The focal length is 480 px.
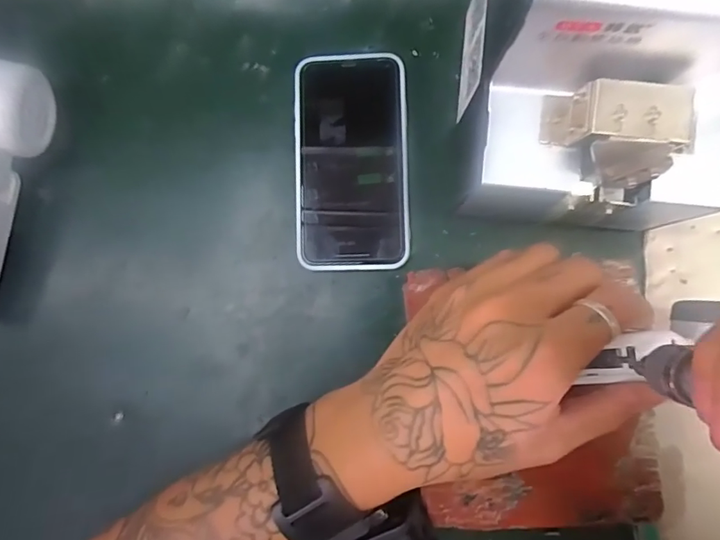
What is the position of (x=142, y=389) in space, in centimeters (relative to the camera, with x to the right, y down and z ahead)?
(-14.5, 7.9, 30.8)

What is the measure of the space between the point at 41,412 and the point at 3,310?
76 millimetres

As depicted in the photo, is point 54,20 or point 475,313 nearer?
point 475,313

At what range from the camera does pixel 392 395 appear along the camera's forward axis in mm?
226

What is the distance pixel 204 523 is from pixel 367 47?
30.6 centimetres

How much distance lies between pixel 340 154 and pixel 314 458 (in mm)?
191

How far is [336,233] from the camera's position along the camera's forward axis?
313 mm

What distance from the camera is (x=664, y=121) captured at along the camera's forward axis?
0.728 ft

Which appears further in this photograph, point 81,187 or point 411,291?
point 81,187

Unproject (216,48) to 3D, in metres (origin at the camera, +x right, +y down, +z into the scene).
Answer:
(-0.103, -0.159, 0.336)

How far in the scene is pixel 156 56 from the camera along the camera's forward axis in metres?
0.335

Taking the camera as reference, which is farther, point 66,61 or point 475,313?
point 66,61

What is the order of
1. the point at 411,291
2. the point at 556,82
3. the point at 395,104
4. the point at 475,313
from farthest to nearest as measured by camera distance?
the point at 395,104 → the point at 411,291 → the point at 556,82 → the point at 475,313

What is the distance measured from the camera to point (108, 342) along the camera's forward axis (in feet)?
1.009

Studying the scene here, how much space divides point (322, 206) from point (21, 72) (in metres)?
0.211

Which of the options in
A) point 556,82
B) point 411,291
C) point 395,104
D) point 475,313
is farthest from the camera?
point 395,104

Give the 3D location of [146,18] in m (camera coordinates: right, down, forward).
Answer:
(-0.154, -0.181, 0.336)

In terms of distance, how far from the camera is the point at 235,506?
229mm

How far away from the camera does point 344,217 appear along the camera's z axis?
315mm

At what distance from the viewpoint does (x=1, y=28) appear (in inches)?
12.55

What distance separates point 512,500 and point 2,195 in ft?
1.192

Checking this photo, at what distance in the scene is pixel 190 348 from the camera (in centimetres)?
31.3

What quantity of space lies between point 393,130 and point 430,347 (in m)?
0.159
